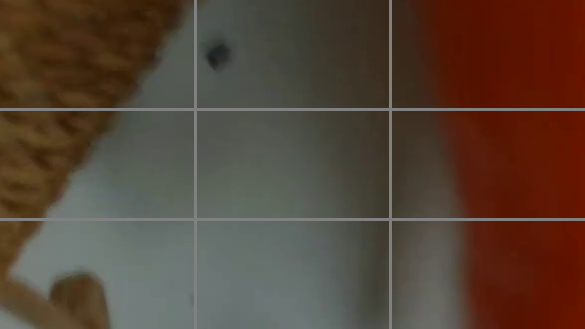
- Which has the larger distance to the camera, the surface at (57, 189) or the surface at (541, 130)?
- The surface at (57, 189), by depth.
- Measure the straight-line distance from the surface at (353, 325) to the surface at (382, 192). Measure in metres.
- About 0.020 meters, straight-line.
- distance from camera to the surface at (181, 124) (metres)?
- 0.134 meters, roughly.
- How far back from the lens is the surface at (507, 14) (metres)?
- The surface at (507, 14) sits about 0.093 meters away.
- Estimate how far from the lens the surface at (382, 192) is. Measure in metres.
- 0.126 meters, roughly.
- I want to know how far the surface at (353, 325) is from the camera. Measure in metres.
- Maybe 0.129 meters.
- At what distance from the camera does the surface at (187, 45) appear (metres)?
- That's 0.132 meters.
